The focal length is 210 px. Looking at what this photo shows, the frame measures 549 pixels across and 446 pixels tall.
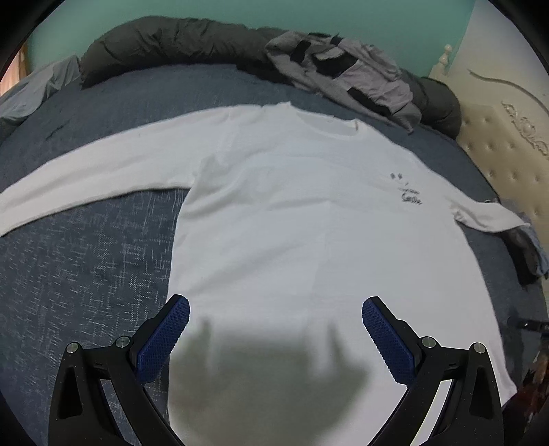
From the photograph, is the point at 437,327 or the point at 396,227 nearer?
the point at 437,327

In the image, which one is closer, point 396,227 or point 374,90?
point 396,227

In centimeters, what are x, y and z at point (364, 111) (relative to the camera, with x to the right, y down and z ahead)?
(27.5, -37.1, 52.8)

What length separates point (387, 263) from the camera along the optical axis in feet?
0.725

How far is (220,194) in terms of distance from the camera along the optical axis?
0.204 meters

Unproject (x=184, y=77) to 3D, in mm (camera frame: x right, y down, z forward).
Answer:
(-255, -437, 434)

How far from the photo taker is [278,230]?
0.209 meters

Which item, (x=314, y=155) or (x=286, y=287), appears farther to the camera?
(x=314, y=155)

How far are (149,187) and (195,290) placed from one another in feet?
0.408

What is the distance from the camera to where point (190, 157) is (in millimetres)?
234

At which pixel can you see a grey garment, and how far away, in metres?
[350,79], 0.541 metres

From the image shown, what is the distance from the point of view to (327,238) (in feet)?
0.713

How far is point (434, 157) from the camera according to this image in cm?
52.7

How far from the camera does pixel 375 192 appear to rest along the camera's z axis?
0.943 feet

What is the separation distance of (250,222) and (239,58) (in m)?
0.676

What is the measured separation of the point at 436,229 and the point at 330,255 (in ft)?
0.772

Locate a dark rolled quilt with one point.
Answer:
[178,45]

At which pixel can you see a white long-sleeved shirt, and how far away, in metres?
(309, 223), 0.222 metres

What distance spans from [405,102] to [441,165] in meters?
0.258

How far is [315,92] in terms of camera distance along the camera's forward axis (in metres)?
0.538

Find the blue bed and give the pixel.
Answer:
(86, 274)
